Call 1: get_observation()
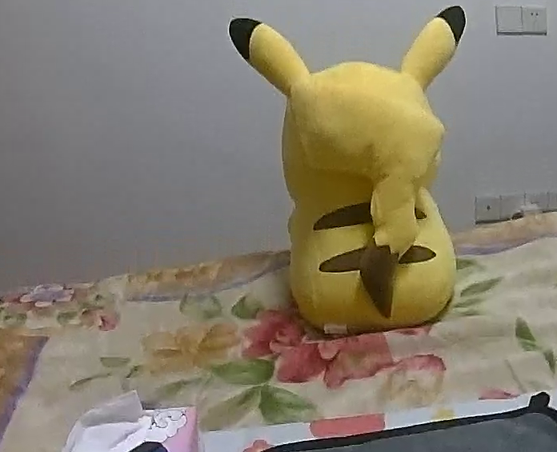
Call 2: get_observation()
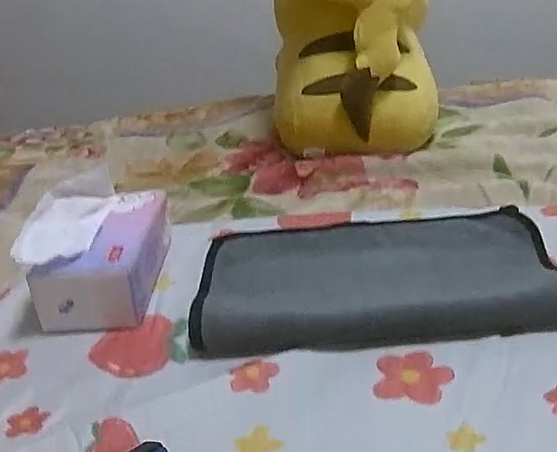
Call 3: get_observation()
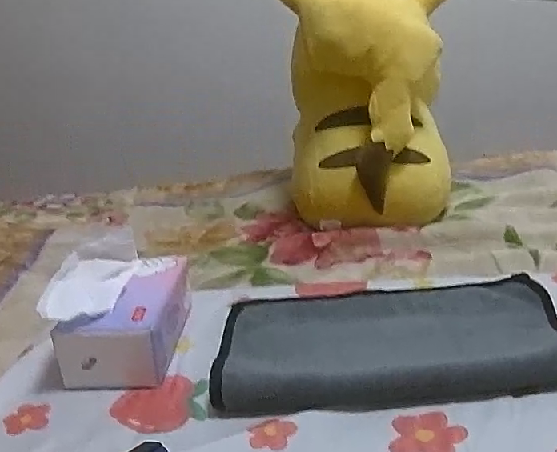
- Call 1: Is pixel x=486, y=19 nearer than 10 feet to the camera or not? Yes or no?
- yes
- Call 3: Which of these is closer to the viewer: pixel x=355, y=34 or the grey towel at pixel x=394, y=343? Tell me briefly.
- The grey towel at pixel x=394, y=343, it seems.
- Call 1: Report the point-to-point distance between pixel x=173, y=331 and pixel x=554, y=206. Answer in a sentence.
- That's roughly 4.9 feet.
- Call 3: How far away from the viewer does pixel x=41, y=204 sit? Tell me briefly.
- 3.5 feet, roughly.
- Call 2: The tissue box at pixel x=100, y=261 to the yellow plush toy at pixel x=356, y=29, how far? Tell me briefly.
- Somewhere around 1.6 feet.
